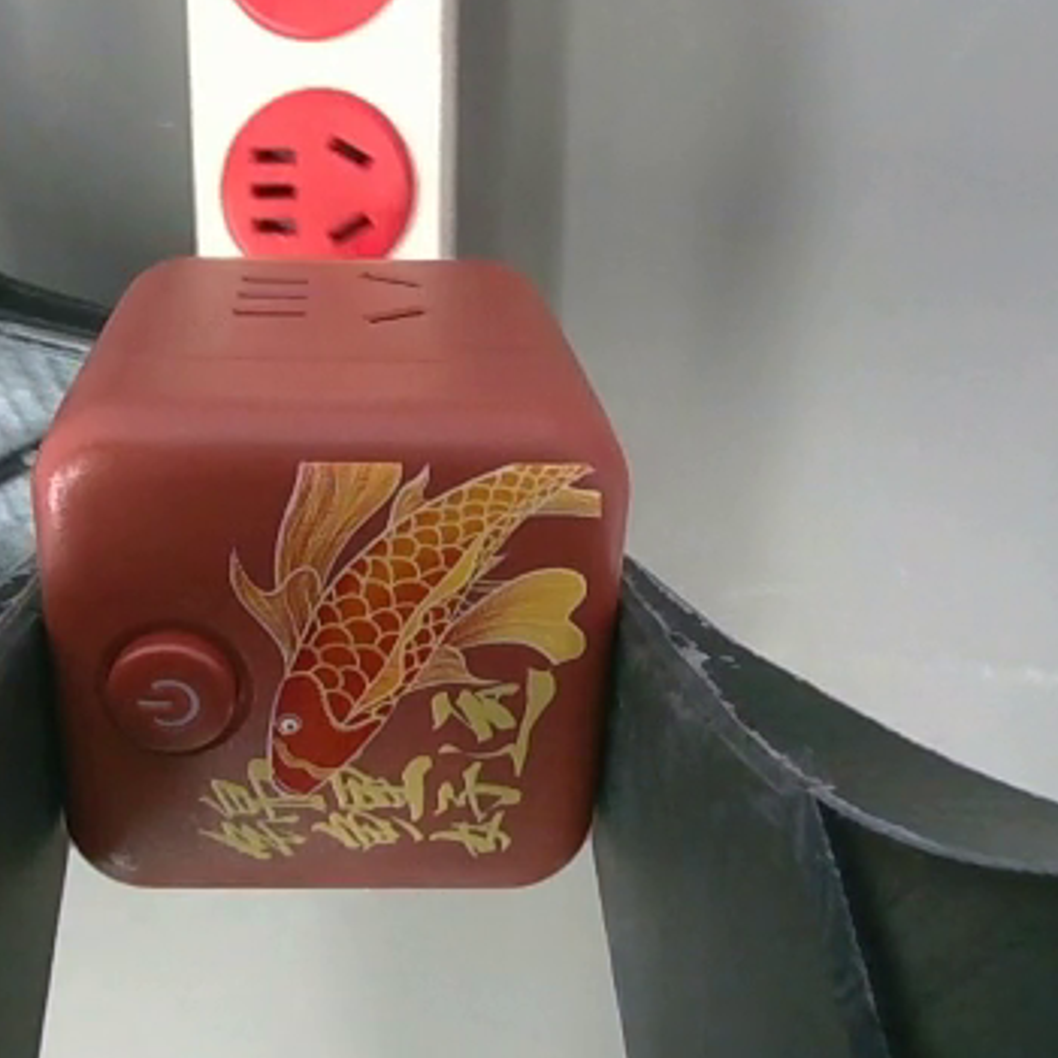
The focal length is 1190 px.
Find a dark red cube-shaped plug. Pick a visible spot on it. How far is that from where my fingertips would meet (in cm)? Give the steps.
Where the fingertips would meet: pixel (338, 564), depth ≈ 14.9 cm
Dark red cube-shaped plug: pixel (331, 485), depth ≈ 10.9 cm
Ahead = object depth - fingertip depth = 10.9 - 14.9 = -4.0 cm
Right of the fingertips ≈ 0.0 cm
Down from the fingertips ≈ -1.3 cm
Straight-line distance = √(ahead² + right² + down²) = √((-4.0)² + 0.0² + (-1.3)²) = 4.2 cm
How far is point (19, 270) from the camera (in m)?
0.29
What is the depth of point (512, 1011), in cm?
28.2
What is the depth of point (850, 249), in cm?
21.6
